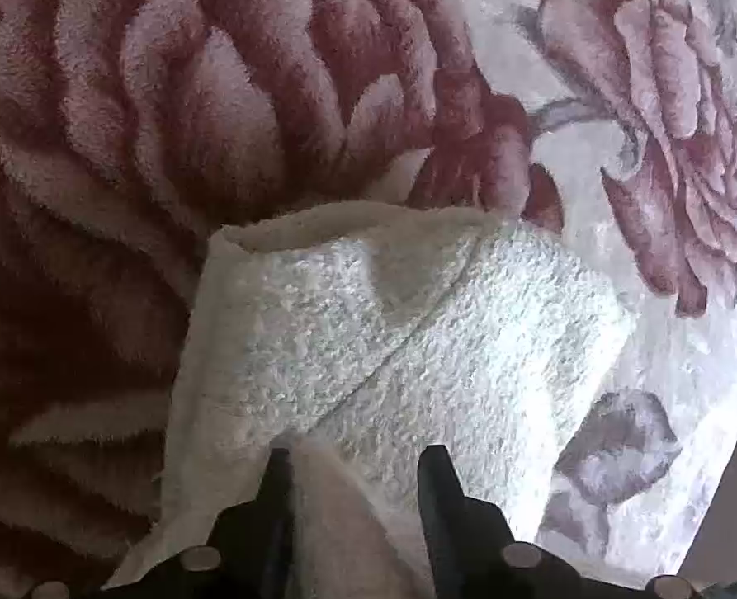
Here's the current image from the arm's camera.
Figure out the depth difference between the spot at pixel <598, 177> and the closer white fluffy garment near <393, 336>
16.7 centimetres
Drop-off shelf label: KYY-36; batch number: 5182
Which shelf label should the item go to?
KYY-36
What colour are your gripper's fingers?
They are black.
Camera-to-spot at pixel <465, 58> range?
27.4 centimetres
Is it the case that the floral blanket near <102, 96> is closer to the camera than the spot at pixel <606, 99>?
yes
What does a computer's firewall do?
It filters network traffic to block unwanted access.
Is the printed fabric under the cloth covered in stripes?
No, it has a floral print.
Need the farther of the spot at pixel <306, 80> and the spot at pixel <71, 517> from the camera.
the spot at pixel <306, 80>
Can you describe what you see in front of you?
A folded, fuzzy white cloth lies between my gripper's dark fingers, on top of a fabric printed with large reddish flowers.
